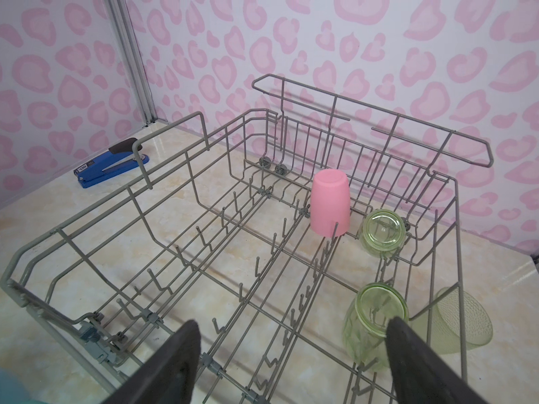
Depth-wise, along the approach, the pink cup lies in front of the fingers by 290 millimeters.
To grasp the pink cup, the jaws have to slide right.
